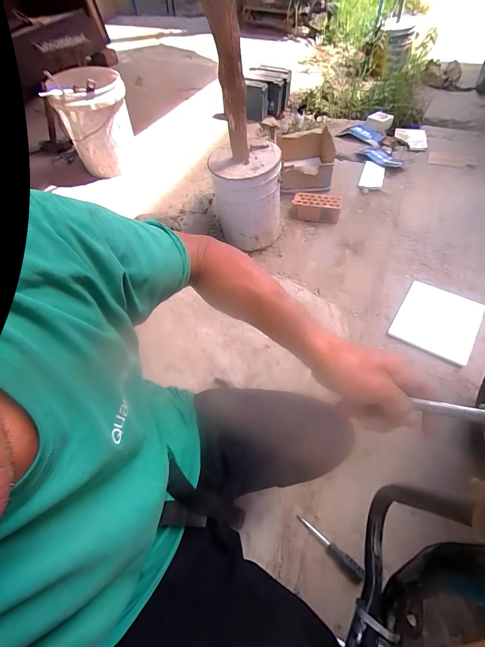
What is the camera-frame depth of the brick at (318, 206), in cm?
154.8
